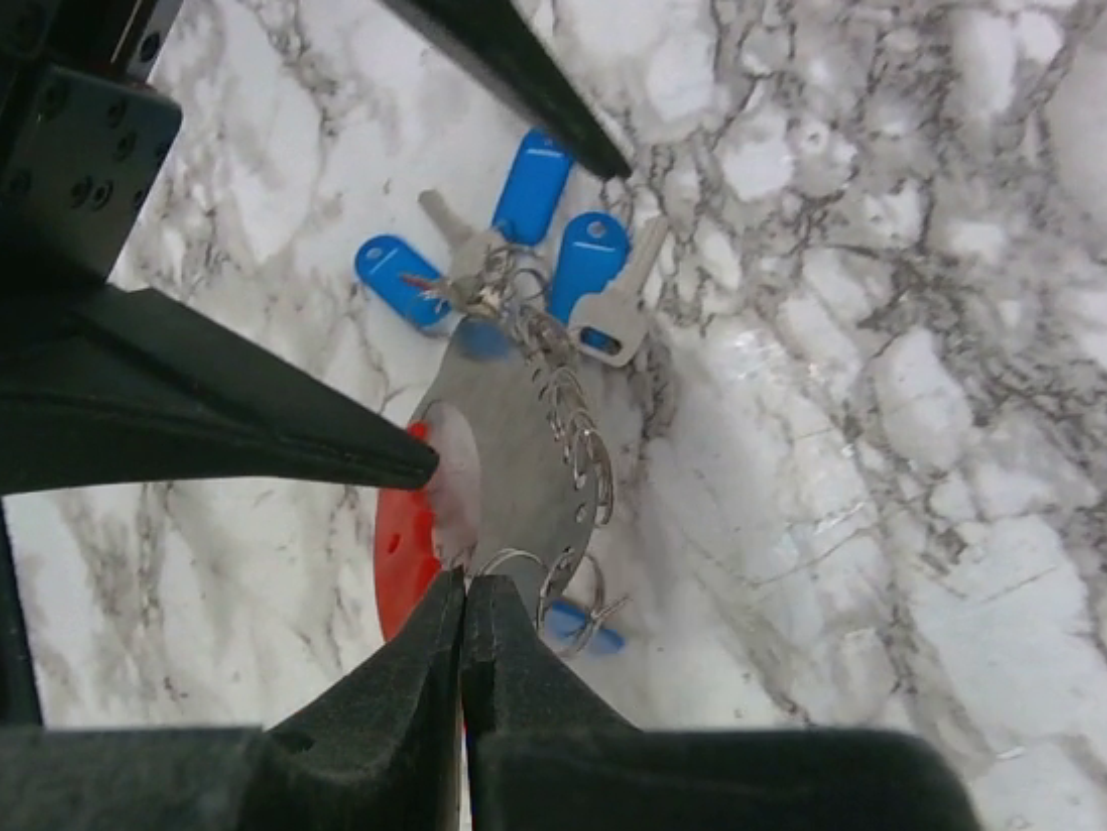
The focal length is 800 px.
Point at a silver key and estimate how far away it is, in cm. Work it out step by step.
Position in the image: (609, 321)
Endpoints: (592, 356), (662, 217)
Apparent size = √((662 - 592)² + (356 - 217)²) = 156 px
Real size ≈ 5.2 cm
Distance from the camera = focal length · real size / apparent size = 800 · 5.2 / 156 = 26.7 cm
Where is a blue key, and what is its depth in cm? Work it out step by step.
Position in the image: (541, 166)
Endpoints: (506, 179), (559, 199)
Apparent size = √((559 - 506)² + (199 - 179)²) = 57 px
Real size ≈ 2.0 cm
Distance from the camera = focal length · real size / apparent size = 800 · 2.0 / 57 = 28.1 cm
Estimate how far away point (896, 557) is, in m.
0.22
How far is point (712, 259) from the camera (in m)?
0.25
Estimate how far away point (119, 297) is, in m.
0.16
